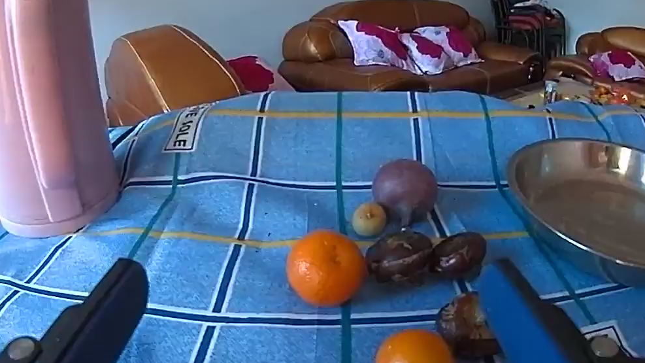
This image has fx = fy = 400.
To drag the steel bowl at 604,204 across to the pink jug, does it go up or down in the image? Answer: Up
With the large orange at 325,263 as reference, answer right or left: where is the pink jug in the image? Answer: Left
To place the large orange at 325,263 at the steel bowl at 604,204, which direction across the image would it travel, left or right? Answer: Right
